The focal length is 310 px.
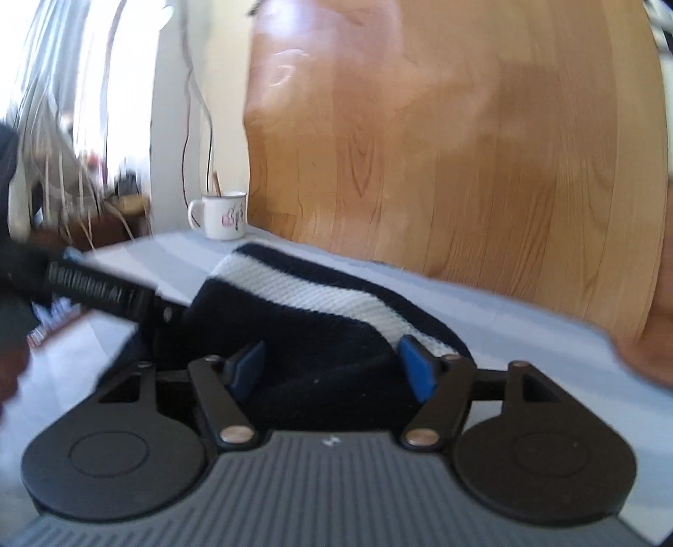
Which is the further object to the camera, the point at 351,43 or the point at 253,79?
the point at 253,79

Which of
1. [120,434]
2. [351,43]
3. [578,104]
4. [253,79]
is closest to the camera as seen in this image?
[120,434]

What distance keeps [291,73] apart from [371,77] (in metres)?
0.151

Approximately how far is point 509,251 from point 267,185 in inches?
15.48

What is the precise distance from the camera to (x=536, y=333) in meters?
0.271

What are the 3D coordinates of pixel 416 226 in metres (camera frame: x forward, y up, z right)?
(0.376, 0.060, 0.100)

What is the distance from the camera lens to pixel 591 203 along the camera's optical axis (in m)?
0.246

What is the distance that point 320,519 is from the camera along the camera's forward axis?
3.7cm

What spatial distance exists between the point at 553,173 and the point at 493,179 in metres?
0.073

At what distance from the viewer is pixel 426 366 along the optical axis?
9.2cm

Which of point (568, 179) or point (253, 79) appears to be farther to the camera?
point (253, 79)

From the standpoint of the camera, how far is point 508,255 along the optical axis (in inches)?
12.44

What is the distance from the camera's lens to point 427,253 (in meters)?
0.374

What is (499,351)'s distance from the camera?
238 millimetres

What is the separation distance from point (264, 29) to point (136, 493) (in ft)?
2.115

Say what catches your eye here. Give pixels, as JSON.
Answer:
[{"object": "garment", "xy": [319, 303]}]

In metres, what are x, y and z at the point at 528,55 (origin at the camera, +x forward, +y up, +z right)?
(0.239, 0.251, 0.222)

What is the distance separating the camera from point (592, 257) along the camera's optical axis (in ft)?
0.837
